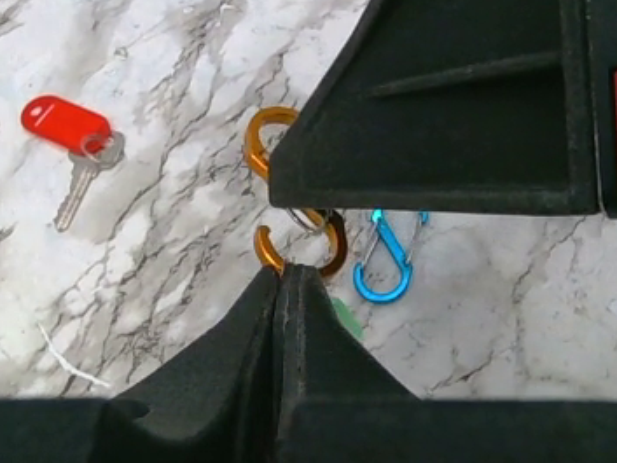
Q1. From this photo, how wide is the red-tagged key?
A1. The red-tagged key has a width of 0.020 m.

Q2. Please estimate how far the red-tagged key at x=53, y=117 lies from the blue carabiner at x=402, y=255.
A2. The distance separating the red-tagged key at x=53, y=117 and the blue carabiner at x=402, y=255 is roughly 0.178 m.

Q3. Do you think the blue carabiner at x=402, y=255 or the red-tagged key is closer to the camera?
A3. Of the blue carabiner at x=402, y=255 and the red-tagged key, the camera is closer to the blue carabiner.

